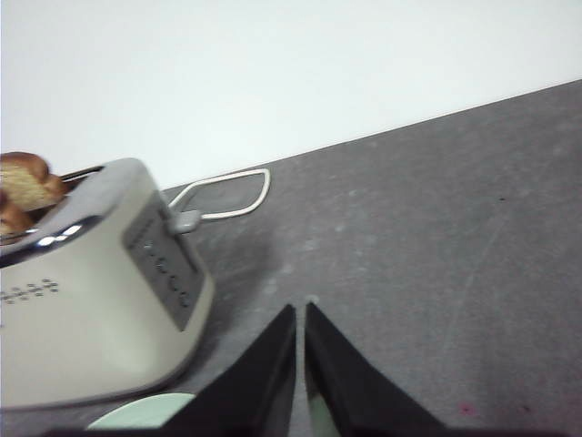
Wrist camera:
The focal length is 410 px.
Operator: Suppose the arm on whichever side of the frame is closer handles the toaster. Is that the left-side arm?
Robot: yes
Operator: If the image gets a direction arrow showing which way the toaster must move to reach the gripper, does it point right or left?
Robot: right
